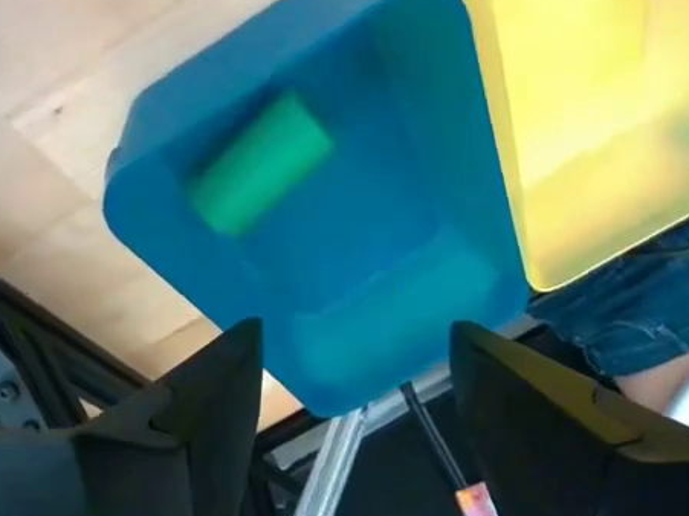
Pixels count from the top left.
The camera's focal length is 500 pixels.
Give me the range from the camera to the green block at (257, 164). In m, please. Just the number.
0.190

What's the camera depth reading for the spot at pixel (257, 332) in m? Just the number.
0.096

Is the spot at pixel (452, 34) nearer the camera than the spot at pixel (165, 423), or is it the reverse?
spot at pixel (165, 423)

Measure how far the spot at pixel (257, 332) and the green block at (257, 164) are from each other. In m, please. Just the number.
0.109

